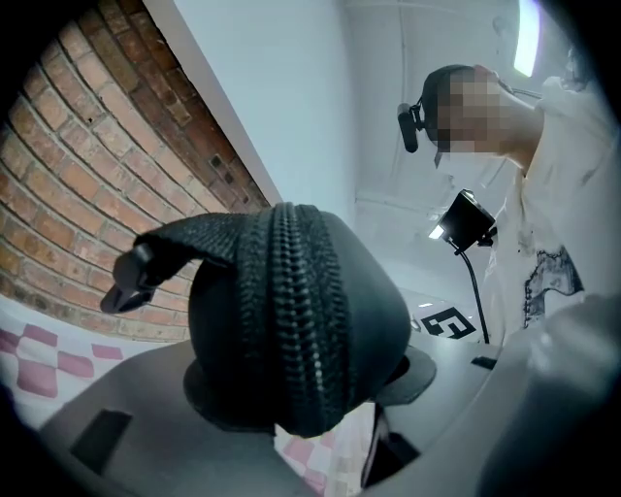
(1) The ribbed zip at pixel [290, 319] and the spot at pixel [221, 152]: which of them is farther from the lens?
Solution: The spot at pixel [221, 152].
(2) From where this photo was taken, how far away is the spot at pixel [392, 215] in m?
Solution: 2.11 m.
(3) I want to know how far the spot at pixel [431, 246] is from the camera. I need it in m.
Solution: 2.15 m.
(4) Checking: how far is the spot at pixel [405, 195] from my camera right now in m?
Solution: 1.78 m.
(5) Depth-wise, the spot at pixel [276, 325] or the spot at pixel [407, 240]: which comes first?
Solution: The spot at pixel [276, 325].
(6) What depth does the camera see the spot at pixel [369, 243] at in m?
Solution: 2.90 m.
